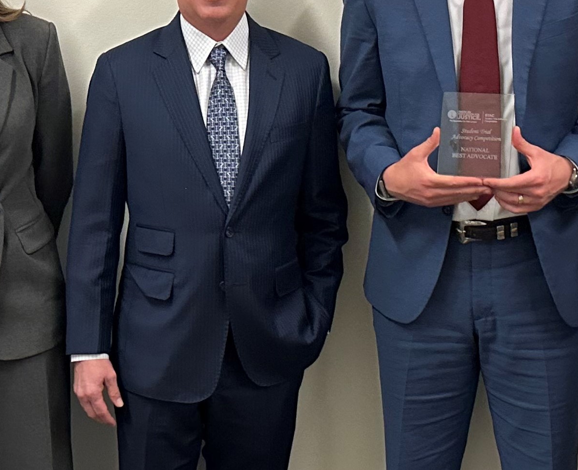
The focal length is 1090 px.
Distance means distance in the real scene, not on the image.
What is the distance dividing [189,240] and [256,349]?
27 cm

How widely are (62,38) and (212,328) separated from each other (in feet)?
2.73

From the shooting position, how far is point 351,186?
2.62 metres

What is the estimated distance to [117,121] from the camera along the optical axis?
2308 mm

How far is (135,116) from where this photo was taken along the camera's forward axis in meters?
2.29

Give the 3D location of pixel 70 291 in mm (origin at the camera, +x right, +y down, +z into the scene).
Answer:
(-470, 122, 2326)

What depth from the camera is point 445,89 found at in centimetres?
223

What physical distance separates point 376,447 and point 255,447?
438 millimetres

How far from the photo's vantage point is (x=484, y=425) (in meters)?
2.68

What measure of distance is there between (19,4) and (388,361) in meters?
1.20

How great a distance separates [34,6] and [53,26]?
0.70 feet

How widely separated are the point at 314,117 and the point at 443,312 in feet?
1.63

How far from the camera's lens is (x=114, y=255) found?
2.33 meters

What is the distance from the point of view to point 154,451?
2368 mm

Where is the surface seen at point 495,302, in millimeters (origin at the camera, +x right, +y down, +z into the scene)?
(423, 140, 2282)

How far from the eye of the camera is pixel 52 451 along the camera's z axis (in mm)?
2369

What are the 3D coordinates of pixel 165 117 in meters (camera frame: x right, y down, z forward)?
(-0.26, -0.24, 2.28)

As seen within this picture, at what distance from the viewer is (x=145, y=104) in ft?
7.50
